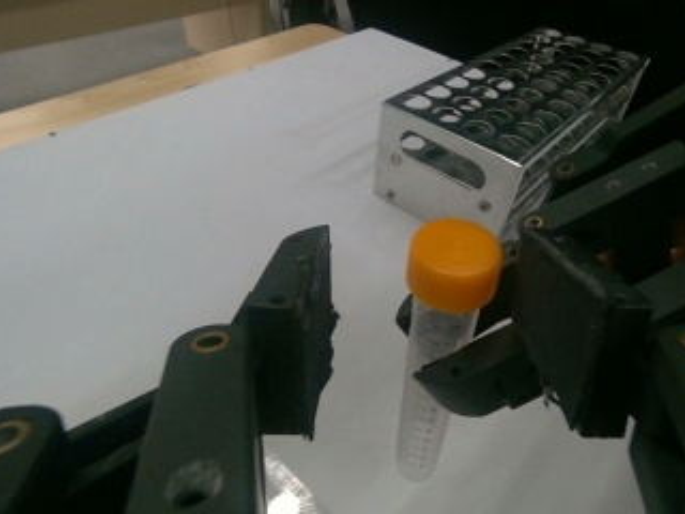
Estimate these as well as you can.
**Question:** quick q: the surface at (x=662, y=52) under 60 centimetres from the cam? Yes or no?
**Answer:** No

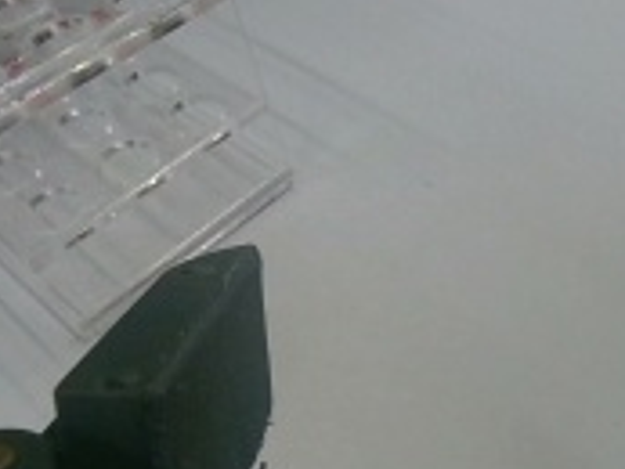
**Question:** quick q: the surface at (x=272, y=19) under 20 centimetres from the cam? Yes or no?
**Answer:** No

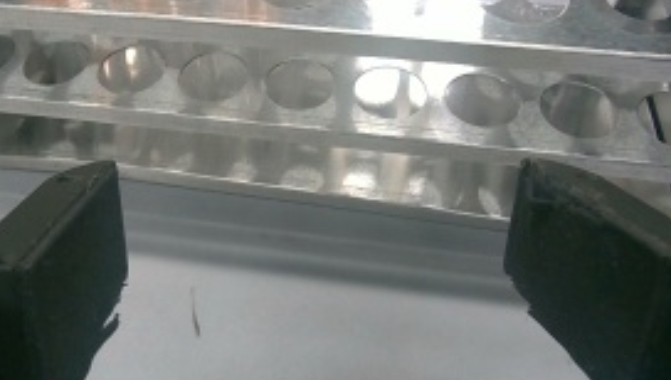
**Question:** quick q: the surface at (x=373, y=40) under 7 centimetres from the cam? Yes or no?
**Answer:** No

